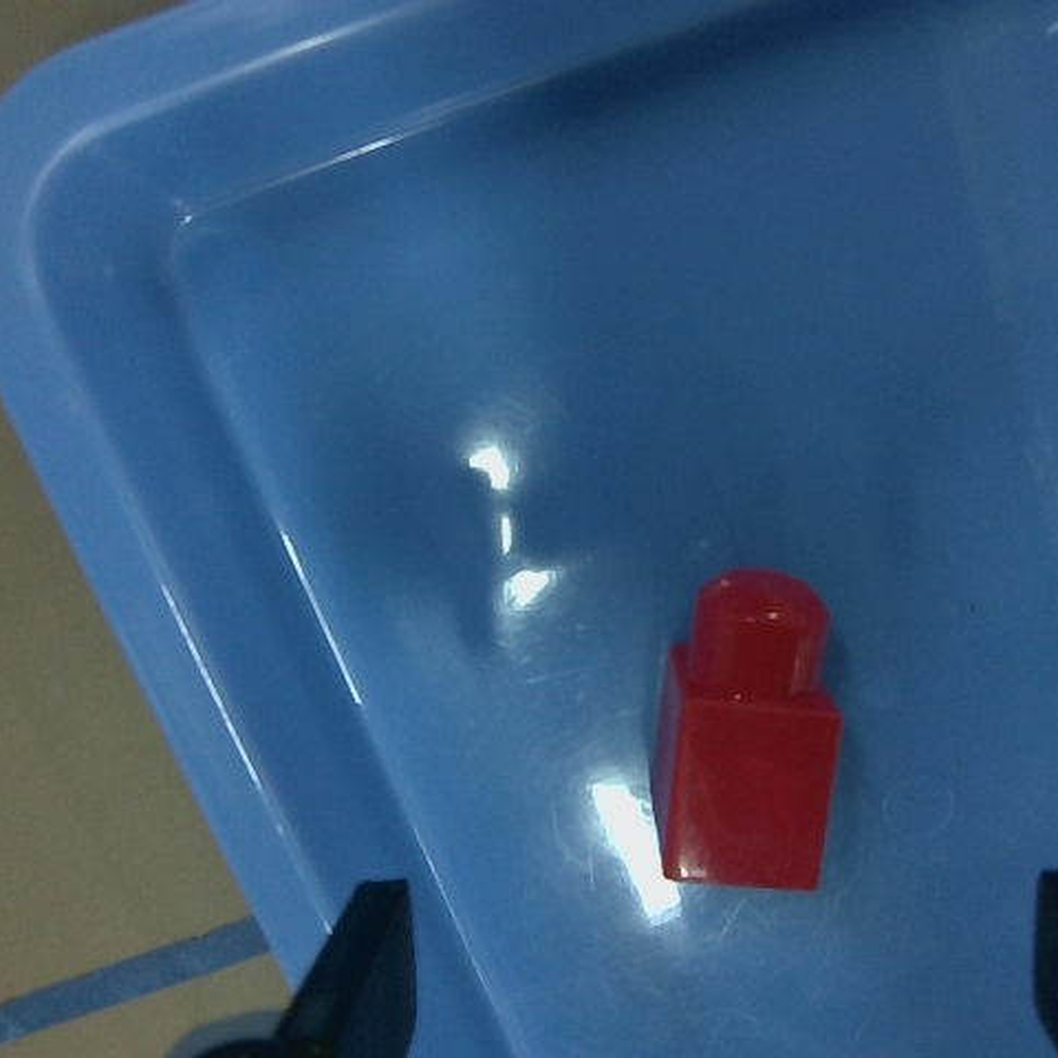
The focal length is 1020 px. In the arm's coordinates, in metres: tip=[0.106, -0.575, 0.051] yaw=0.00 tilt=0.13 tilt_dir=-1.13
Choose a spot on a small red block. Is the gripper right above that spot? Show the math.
Small red block: at (752, 732)
Going straight down, the gripper lands at: (697, 812)
Gap right in the picture ≈ 0.010 m
Gap up in the picture ≈ 0.015 m
Picture right, in the arm's axes = (cos(yaw), sin(yaw)) = (cos(0.00), sin(0.00)) = (1.000, 0.000)
Picture up, in the arm's axes = (-sin(yaw), cos(yaw)) = (0.000, 1.000)
Move = gap right × picture right + gap up × picture up = 0.010 × (1.000, 0.000) + 0.015 × (0.000, 1.000) = (0.010, 0.015) m
Target = tip + move = (0.106, -0.575) + (0.010, 0.015) = (0.116, -0.560) m
Distance to move = √(0.010² + 0.015²) = 0.018 m
Lined up (within 0.02 m)? 0.018 < 0.02, so yes
